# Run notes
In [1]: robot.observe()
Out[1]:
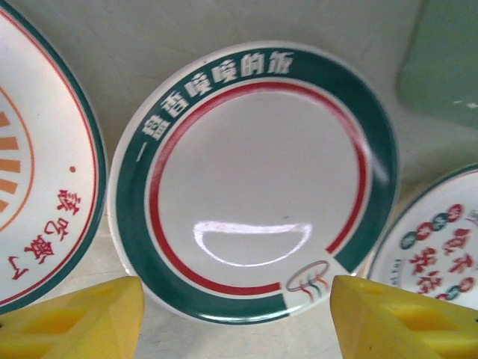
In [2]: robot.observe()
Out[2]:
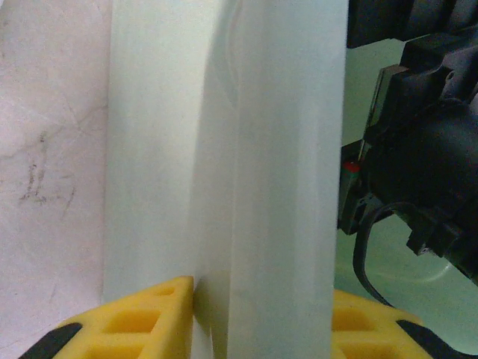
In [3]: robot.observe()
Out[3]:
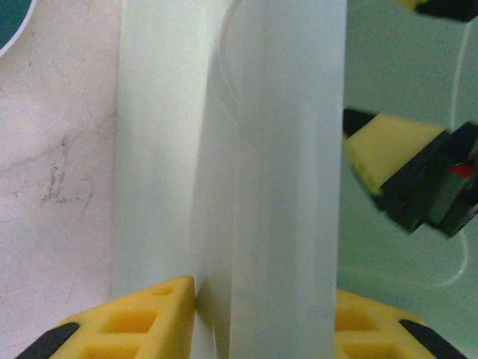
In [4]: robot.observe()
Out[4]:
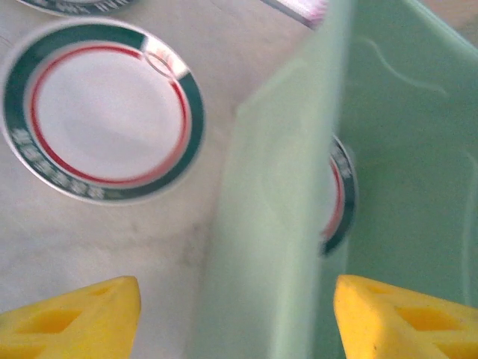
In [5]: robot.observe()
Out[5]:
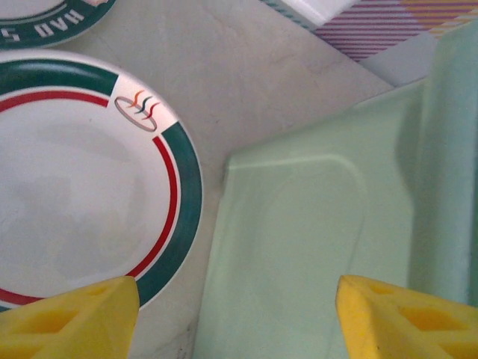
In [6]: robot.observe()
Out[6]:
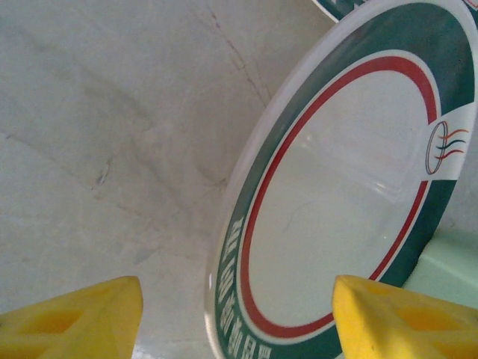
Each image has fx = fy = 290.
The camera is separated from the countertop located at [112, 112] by 0.117 m.
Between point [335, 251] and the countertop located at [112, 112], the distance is 0.138 m.
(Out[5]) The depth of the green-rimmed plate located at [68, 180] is 0.198 m.
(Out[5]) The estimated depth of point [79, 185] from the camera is 0.202 m.
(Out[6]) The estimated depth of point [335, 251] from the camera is 0.170 m.
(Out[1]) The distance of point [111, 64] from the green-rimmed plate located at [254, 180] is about 0.105 m.
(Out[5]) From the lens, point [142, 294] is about 0.208 m away.
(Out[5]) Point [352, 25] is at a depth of 0.334 m.
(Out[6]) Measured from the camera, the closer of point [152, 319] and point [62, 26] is point [62, 26].
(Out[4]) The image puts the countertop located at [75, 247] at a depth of 0.259 m.
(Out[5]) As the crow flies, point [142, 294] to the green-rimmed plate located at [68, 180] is 0.095 m.
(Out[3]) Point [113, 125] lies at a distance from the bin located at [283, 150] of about 0.184 m.
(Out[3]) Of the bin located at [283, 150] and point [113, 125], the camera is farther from point [113, 125].
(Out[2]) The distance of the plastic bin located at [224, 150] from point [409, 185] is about 0.087 m.
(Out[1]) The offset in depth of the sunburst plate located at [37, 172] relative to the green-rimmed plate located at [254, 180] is -0.035 m.
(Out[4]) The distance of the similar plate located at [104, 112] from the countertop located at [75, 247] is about 0.130 m.
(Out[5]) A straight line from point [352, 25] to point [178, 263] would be 0.320 m long.
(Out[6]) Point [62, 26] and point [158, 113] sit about 0.045 m from each other.
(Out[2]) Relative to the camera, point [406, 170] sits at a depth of 0.123 m.
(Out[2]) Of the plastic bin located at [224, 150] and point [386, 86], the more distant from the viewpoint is point [386, 86].
